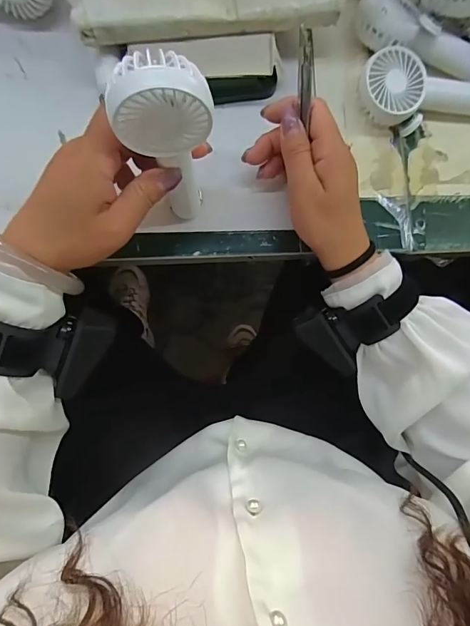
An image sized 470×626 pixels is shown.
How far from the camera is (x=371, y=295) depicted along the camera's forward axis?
1.016 ft

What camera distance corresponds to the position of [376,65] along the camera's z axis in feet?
1.135

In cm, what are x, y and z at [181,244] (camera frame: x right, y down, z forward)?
(-4.7, -6.0, 36.4)

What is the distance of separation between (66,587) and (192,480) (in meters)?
0.098

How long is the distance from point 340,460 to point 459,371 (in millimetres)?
127

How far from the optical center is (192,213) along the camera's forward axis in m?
0.354

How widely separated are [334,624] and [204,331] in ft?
2.929

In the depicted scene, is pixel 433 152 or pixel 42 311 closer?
pixel 42 311

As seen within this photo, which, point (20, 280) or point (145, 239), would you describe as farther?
point (145, 239)

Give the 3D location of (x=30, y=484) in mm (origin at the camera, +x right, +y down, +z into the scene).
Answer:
(-168, 142, 330)

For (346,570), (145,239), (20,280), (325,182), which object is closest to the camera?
(346,570)

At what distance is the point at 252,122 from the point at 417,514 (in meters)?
0.337

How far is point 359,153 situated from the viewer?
1.216 feet

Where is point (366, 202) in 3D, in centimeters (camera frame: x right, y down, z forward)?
(12.3, -10.3, 37.1)

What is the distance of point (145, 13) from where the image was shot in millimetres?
324

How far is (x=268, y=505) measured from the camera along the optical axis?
0.245m

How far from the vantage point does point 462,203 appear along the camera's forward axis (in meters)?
0.370

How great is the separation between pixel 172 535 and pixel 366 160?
0.343m

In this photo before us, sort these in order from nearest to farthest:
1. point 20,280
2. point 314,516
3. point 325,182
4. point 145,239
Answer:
point 314,516 < point 20,280 < point 325,182 < point 145,239

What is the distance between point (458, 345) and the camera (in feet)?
0.966

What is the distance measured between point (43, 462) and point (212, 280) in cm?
74.6

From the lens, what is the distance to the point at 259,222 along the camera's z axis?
365mm
